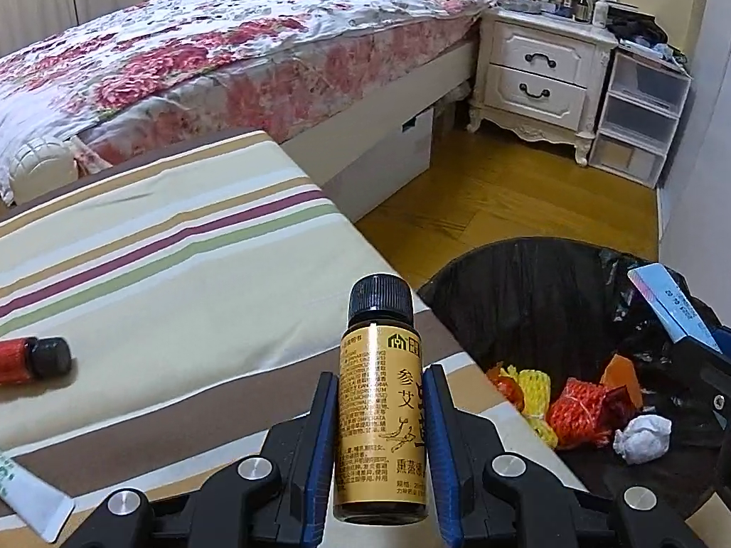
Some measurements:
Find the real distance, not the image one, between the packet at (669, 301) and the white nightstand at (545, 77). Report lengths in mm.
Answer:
My estimate is 1625 mm.
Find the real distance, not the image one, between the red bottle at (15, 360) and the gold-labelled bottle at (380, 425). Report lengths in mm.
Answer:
My estimate is 194 mm.
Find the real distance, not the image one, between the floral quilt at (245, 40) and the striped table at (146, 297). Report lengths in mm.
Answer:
My estimate is 655 mm.
